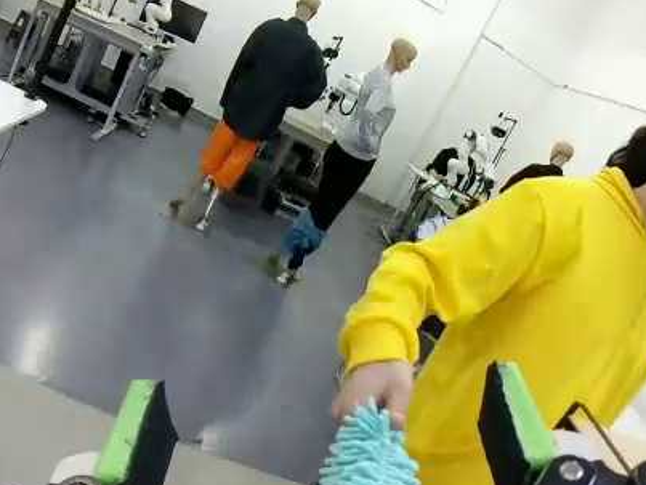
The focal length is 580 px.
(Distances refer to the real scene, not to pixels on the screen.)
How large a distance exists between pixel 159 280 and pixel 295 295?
945mm

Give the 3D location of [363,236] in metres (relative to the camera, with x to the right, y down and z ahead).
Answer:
(0.374, -0.057, 5.394)

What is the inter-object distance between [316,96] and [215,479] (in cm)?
244.6

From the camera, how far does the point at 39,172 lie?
10.588ft

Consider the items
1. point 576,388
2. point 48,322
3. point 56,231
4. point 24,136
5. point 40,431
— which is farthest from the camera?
point 24,136

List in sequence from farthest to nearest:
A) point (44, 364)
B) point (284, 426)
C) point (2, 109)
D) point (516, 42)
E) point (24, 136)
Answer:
point (516, 42), point (24, 136), point (284, 426), point (44, 364), point (2, 109)

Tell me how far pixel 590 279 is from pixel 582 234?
0.067 meters

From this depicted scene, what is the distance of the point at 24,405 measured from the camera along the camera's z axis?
168.9cm

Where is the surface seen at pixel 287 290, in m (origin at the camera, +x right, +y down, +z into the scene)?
(-0.216, 0.299, 3.583)

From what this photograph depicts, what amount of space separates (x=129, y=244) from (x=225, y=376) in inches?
41.72

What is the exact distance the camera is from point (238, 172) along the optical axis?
147.06 inches

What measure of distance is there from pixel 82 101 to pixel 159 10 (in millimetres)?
1001

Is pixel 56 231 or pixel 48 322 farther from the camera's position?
pixel 56 231

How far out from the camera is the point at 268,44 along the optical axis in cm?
327.0

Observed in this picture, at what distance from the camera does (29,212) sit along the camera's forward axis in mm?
2800

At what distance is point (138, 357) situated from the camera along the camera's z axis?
7.538 feet

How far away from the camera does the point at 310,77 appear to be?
3.409 m

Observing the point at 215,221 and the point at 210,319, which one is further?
the point at 215,221

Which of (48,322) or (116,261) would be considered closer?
(48,322)

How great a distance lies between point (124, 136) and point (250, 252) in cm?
168.1

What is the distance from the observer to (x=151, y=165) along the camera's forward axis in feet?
14.081

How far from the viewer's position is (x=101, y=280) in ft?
8.650

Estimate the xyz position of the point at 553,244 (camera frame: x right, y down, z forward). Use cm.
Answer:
(32.9, 0.5, 78.3)
